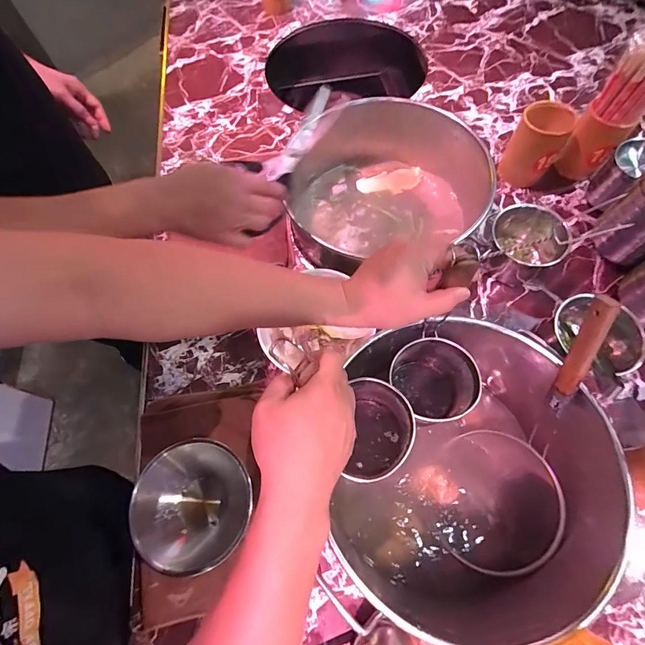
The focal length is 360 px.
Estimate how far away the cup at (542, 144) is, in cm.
67.7
